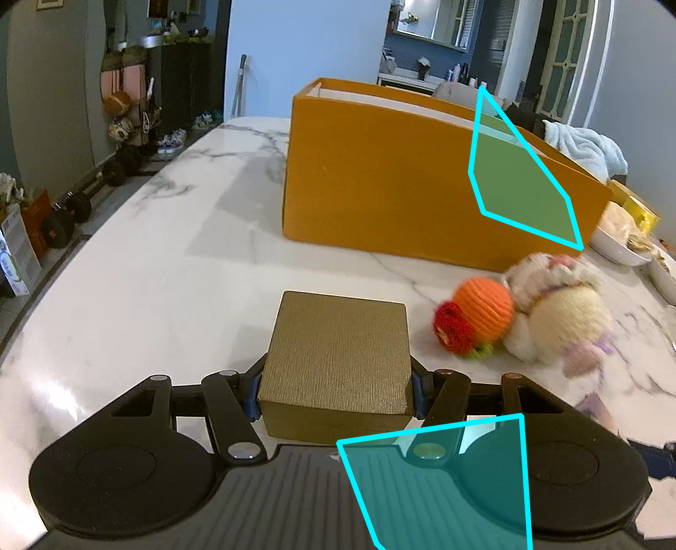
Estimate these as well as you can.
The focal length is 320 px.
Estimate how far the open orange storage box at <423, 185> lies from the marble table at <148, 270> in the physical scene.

Approx. 208 millimetres.

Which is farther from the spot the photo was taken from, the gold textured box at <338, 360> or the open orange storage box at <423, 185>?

The open orange storage box.

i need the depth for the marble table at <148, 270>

Approx. 201 millimetres.

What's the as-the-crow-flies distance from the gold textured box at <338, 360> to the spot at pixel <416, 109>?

Approx. 347 millimetres.

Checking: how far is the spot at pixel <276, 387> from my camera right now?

Approx. 103 millimetres.

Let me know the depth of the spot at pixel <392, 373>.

Approx. 112 millimetres.

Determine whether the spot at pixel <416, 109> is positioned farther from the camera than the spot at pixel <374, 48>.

No.

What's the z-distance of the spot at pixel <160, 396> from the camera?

Approx. 76 millimetres.

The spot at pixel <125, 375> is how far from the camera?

Approx. 138 millimetres.

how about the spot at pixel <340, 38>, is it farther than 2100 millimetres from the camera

No.

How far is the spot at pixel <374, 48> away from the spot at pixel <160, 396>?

Approx. 1791 millimetres.

